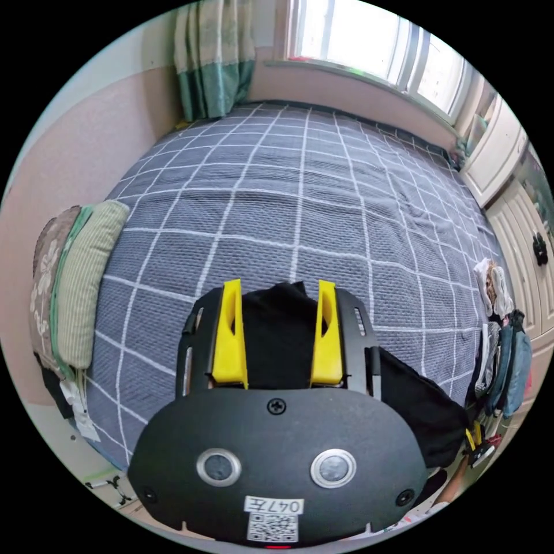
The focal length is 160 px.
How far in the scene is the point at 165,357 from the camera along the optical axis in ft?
0.891

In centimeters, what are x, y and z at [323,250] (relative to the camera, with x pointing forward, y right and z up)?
(38.5, 10.6, 7.5)

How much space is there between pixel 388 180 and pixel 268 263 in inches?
26.10

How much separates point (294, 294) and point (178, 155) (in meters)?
0.799

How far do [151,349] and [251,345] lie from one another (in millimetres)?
234

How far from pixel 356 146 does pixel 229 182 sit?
700mm

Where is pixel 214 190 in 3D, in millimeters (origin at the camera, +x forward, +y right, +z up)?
(429, -199, 277)

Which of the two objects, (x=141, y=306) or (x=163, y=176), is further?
(x=163, y=176)

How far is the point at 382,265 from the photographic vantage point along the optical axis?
1.270ft

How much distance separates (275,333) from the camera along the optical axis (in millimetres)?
300

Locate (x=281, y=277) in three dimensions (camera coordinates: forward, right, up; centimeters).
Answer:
(34.7, 0.4, 0.7)

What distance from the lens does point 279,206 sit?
0.420 m

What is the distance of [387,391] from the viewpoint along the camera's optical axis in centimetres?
25.8

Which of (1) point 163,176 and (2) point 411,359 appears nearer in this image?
(2) point 411,359

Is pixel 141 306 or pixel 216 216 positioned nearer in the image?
pixel 141 306

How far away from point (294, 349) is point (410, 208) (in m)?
0.693

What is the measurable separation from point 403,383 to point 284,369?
290mm

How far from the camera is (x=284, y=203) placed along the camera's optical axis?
0.423 meters

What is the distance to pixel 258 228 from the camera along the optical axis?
1.279ft

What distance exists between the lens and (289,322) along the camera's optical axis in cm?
30.8

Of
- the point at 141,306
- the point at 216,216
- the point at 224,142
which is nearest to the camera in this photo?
the point at 141,306

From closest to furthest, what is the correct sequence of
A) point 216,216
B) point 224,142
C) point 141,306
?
point 141,306 < point 216,216 < point 224,142

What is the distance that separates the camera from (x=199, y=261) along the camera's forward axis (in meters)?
0.350
